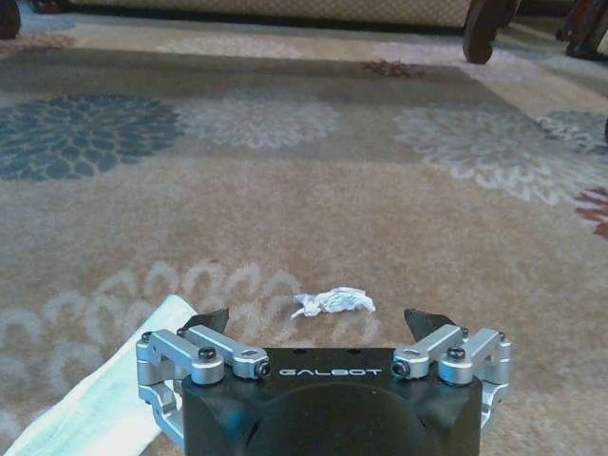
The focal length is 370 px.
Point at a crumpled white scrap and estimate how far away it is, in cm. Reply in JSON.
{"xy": [333, 302], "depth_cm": 36.4}
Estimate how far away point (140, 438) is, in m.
0.250
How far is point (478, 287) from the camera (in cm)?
40.5
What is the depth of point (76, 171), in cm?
54.9
